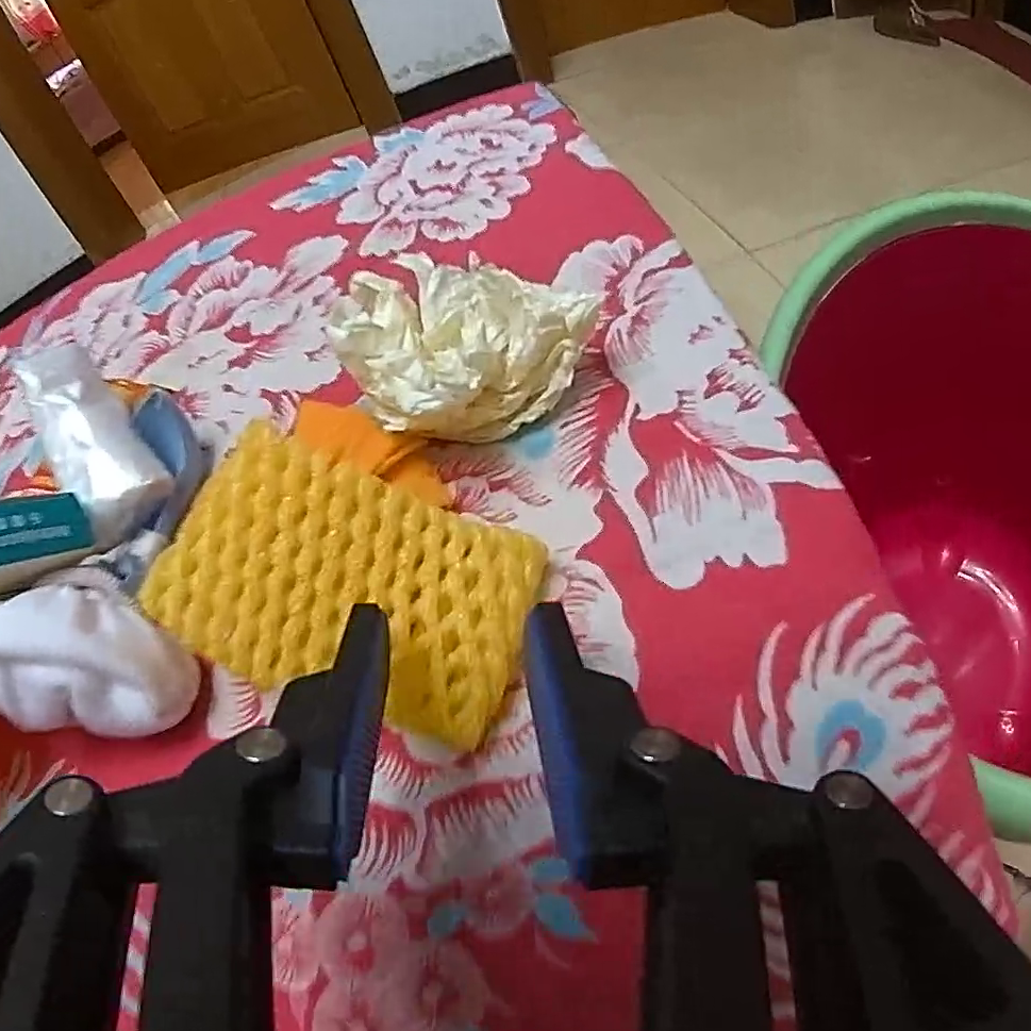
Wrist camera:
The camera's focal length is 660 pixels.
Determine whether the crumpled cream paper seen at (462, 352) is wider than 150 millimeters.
No
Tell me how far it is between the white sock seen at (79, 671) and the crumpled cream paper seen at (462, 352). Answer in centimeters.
12.4 centimeters
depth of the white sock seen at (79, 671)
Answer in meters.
0.132 meters
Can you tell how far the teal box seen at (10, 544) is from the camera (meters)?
0.143 meters
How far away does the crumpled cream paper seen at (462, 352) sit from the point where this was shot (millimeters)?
162 millimeters
